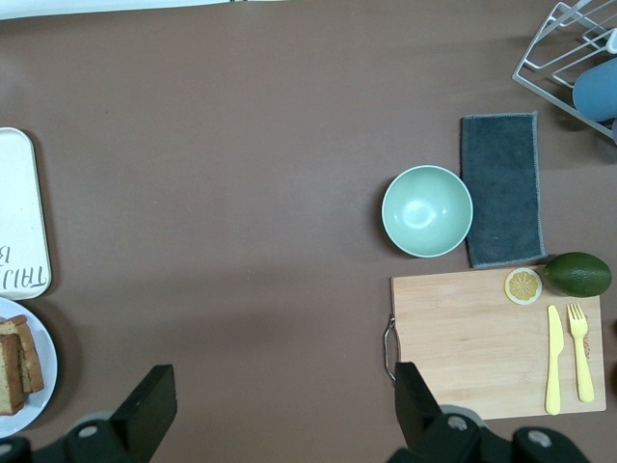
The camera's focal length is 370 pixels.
Input: Is pixel (223, 69) out past 20cm from the camera?
Output: Yes.
Input: Would pixel (515, 198) be more than 100cm from the camera in this shot?
Output: No.
Input: how far apart pixel (223, 69) and pixel (431, 444)
In centimetres, please. Round it.
Output: 60cm.
